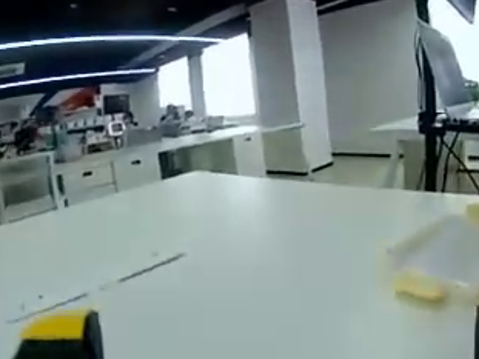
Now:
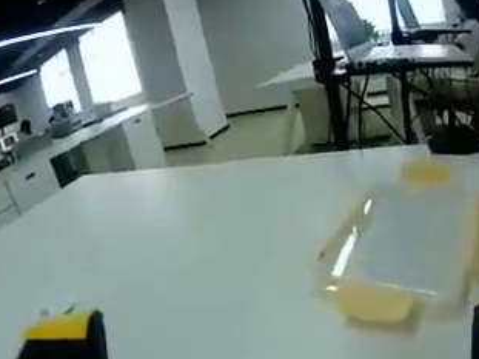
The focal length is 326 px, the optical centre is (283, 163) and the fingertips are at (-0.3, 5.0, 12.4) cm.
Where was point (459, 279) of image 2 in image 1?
out of view
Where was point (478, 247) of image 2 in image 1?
out of view
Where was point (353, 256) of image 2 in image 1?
[415, 256]
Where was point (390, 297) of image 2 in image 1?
[433, 281]
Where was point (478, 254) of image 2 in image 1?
out of view
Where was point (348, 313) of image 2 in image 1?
[400, 287]
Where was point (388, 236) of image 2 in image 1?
[445, 248]
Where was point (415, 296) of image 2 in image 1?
[450, 285]
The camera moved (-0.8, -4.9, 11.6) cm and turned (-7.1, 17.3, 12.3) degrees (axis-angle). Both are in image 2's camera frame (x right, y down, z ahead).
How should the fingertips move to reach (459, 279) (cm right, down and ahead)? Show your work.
In image 1: out of view, so can't triangulate
Estimated depth ≈ 24.1 cm
Right of the camera ≈ 15.4 cm
Down from the camera ≈ 10.1 cm
Offset = (right, down, depth) − fingertips = (15.4, 10.1, 24.1) − (-0.3, 5.0, 12.4) = (15.7, 5.1, 11.7) cm
Would closing now pinch that exact spot? no
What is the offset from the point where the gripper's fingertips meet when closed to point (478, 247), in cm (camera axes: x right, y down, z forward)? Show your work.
In image 1: out of view, so can't triangulate
Estimated depth ≈ 25.8 cm
Right of the camera ≈ 18.3 cm
Down from the camera ≈ 7.8 cm
Offset = (right, down, depth) − fingertips = (18.3, 7.8, 25.8) − (-0.3, 5.0, 12.4) = (18.6, 2.8, 13.4) cm
Would closing now pinch that exact spot? no
